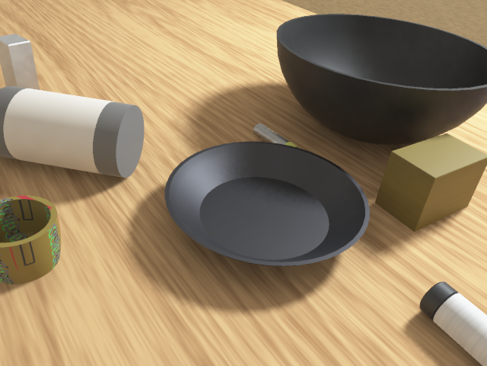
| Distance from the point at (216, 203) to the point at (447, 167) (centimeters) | 14.3 |
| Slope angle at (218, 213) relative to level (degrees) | 0 |
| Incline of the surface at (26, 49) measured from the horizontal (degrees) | 90 |
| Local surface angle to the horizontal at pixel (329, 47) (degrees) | 63 |
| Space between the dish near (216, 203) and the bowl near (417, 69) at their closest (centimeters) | 3.8 |
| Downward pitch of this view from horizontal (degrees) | 35 |
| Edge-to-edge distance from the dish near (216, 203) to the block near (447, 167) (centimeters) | 1.8 |
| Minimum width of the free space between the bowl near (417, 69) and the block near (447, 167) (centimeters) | 1.2 |
